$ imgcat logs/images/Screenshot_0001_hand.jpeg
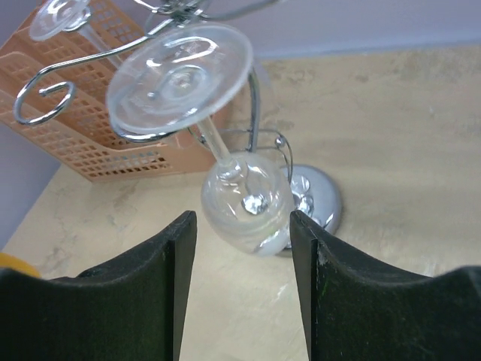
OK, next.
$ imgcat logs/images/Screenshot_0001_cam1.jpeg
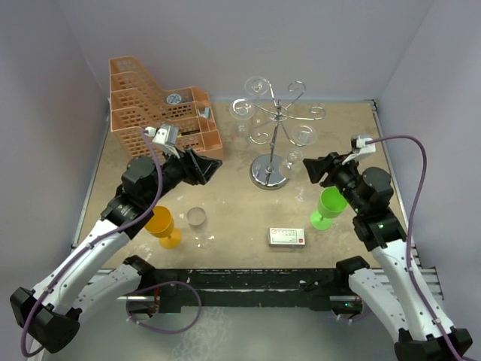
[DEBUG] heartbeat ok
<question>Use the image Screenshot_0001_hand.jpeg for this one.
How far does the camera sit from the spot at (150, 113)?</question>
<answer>5.0 in</answer>
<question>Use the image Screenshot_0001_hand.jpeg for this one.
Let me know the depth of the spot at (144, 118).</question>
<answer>5.0 in</answer>
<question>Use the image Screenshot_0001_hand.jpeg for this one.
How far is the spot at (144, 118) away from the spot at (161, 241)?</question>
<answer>2.2 in</answer>
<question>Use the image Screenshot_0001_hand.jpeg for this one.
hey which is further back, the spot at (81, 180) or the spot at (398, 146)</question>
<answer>the spot at (81, 180)</answer>
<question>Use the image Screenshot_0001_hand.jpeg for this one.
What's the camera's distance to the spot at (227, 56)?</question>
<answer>4.9 in</answer>
